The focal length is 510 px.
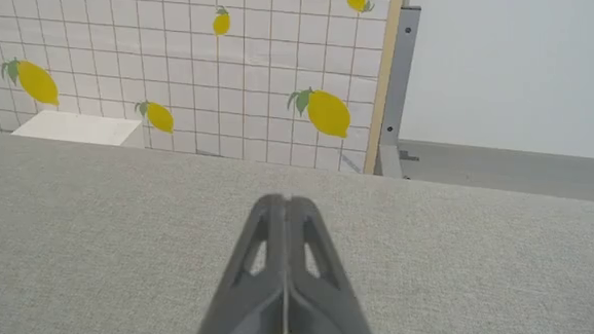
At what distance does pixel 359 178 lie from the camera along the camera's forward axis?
18.44 inches

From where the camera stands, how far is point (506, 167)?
1191 mm

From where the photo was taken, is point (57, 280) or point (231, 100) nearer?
point (57, 280)

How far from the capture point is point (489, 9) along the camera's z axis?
1.022 m

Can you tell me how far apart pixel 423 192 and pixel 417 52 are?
695 millimetres

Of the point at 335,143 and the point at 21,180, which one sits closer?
the point at 21,180

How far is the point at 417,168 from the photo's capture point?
1209 mm

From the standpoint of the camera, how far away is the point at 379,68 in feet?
3.000

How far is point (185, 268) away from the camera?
0.331 metres

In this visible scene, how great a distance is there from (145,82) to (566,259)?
0.813 m

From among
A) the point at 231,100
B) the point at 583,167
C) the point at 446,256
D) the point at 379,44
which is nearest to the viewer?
the point at 446,256

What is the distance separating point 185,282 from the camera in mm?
320

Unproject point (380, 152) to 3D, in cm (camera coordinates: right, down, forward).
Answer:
(18.0, -3.1, 109.6)

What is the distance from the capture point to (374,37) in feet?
2.919

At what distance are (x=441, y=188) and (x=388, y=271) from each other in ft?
0.473

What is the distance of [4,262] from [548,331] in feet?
1.128

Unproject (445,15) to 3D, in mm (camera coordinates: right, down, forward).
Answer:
(300, -305, 1036)

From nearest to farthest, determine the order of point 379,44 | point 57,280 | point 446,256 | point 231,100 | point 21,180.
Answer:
point 57,280 → point 446,256 → point 21,180 → point 379,44 → point 231,100

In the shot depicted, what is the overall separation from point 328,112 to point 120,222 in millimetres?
646

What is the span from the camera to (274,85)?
0.954 m

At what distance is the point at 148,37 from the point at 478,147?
756 millimetres

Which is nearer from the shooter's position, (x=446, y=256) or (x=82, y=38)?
(x=446, y=256)

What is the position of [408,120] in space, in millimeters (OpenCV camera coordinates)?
(252, -104, 1159)
